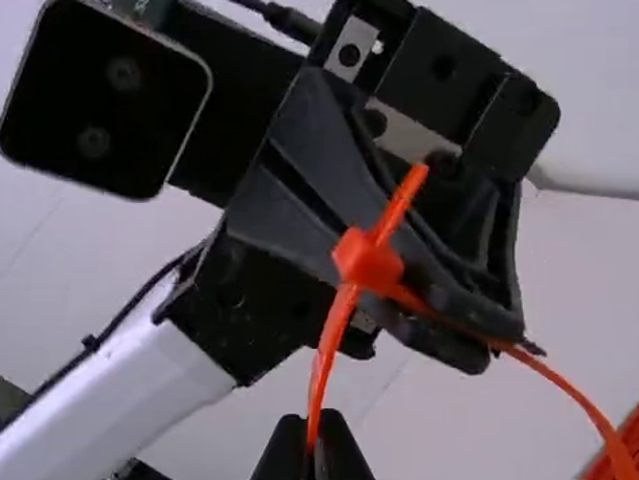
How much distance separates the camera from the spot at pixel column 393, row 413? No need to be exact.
0.85 m
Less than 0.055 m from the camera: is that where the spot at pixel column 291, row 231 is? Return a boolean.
false
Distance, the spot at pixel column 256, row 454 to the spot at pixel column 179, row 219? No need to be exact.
0.42 m
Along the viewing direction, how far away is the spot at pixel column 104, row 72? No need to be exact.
0.12 m
